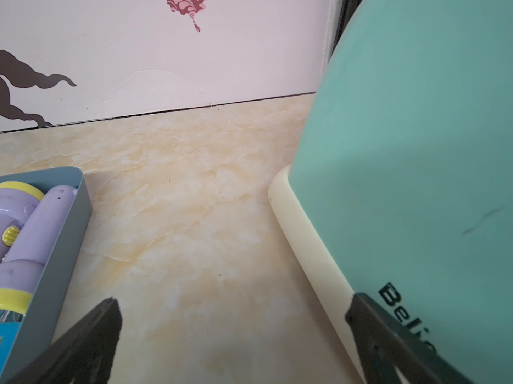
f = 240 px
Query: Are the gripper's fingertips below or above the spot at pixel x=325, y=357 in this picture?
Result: above
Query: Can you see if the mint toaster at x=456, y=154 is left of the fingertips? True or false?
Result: false
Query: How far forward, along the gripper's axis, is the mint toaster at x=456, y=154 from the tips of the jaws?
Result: approximately 2.1 cm
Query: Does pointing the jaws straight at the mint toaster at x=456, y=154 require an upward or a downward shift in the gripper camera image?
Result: up
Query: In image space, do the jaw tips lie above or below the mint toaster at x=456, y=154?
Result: below
